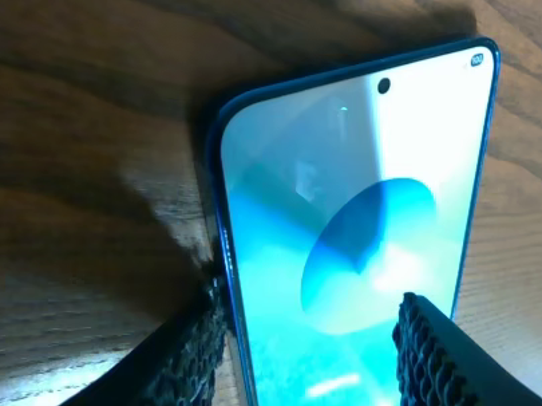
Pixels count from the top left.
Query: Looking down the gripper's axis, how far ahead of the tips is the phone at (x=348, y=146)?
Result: 10 millimetres
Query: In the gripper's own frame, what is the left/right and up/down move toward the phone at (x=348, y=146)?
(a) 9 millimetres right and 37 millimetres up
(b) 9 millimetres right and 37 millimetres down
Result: (a)
